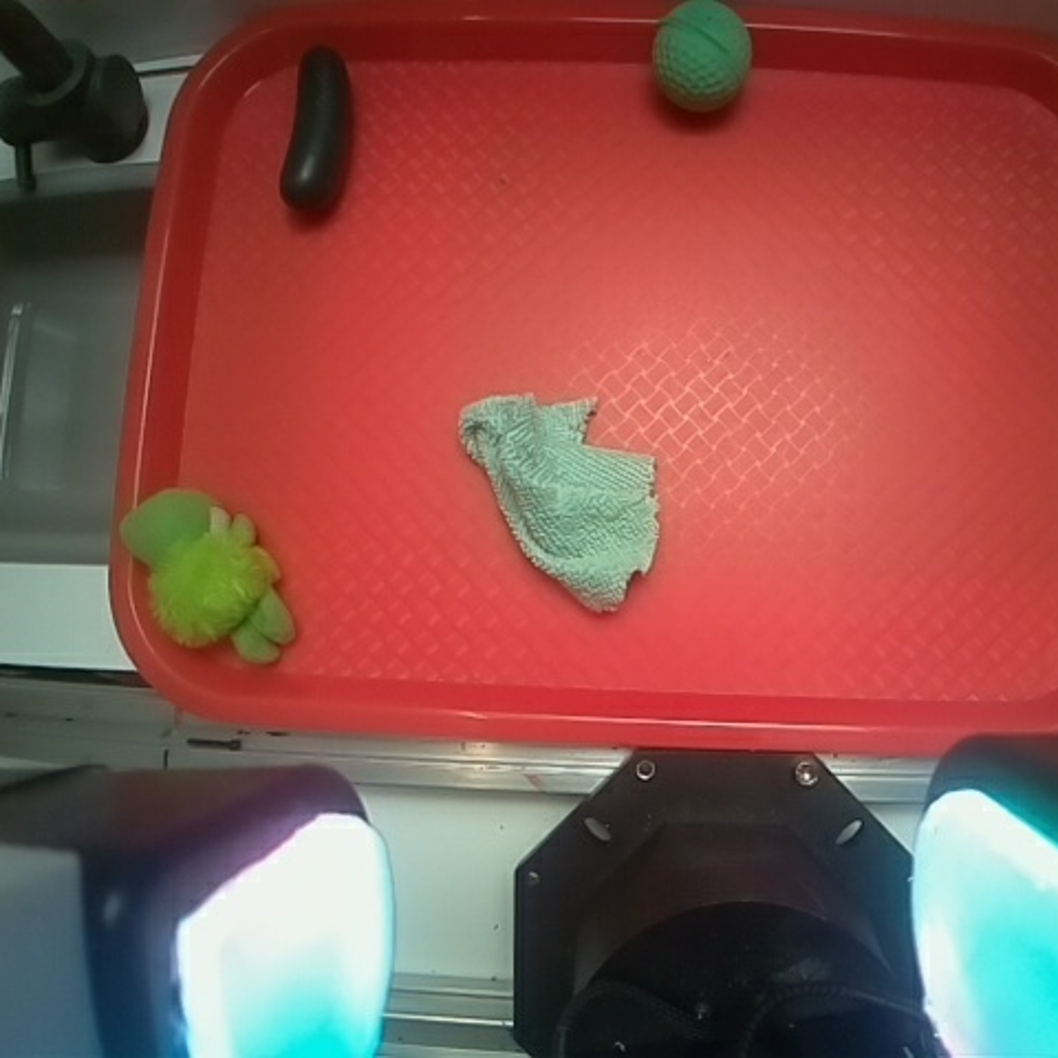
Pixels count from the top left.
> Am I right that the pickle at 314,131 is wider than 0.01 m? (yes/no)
yes
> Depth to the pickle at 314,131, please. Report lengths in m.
0.296 m
